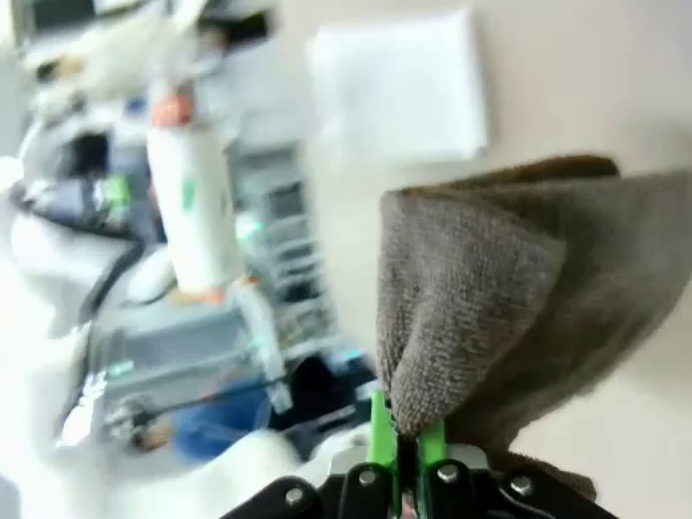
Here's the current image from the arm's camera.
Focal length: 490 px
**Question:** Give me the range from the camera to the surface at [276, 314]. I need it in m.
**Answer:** 2.240 meters.

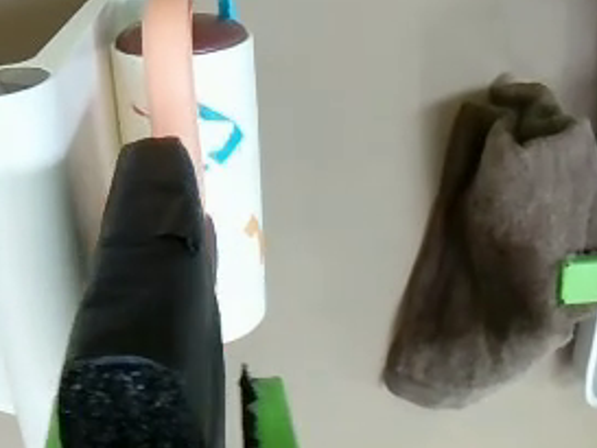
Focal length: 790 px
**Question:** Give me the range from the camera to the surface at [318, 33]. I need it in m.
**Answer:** 0.317 meters.

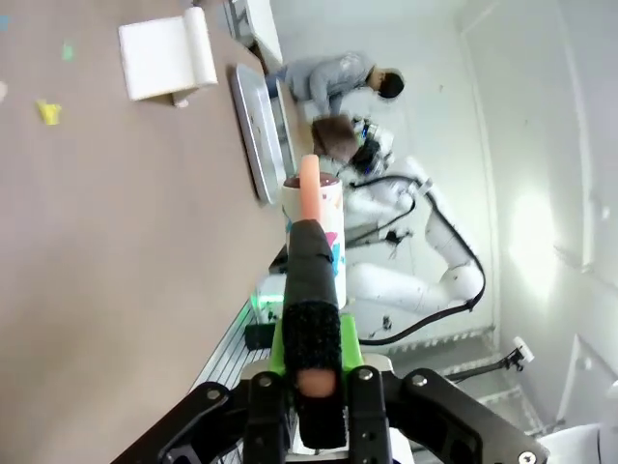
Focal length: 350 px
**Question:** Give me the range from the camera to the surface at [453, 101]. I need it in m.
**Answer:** 3.621 meters.

